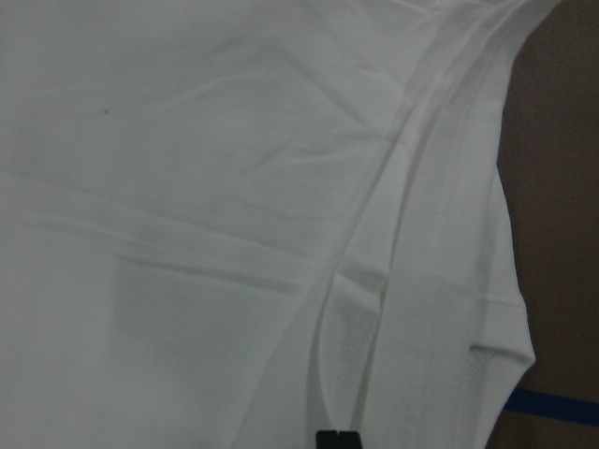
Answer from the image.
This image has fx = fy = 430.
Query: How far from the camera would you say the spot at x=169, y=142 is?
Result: 217 millimeters.
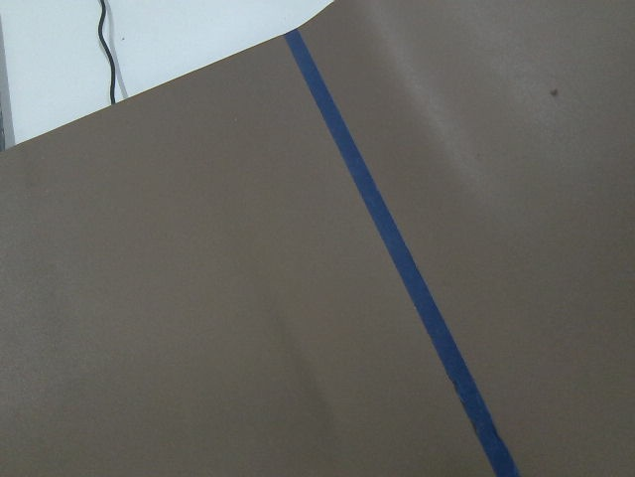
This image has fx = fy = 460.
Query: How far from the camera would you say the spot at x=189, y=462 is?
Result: 235 millimeters.
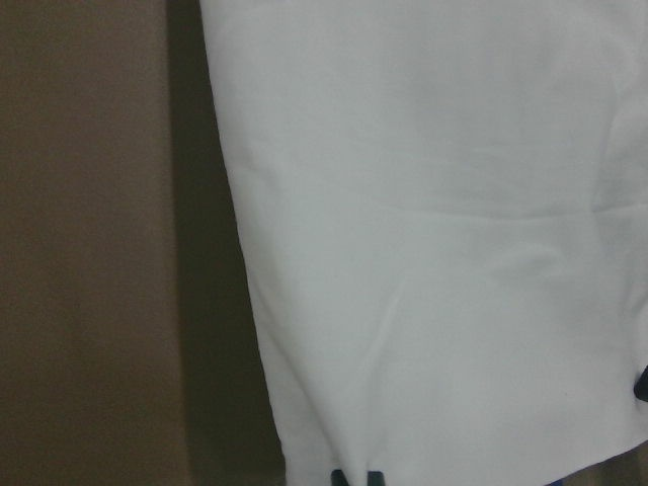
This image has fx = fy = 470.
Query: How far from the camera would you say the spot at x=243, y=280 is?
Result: 181 millimeters.
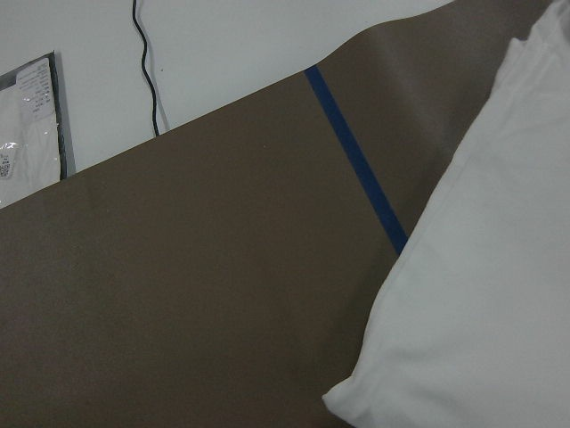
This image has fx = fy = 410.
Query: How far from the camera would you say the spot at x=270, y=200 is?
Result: 288 millimeters.
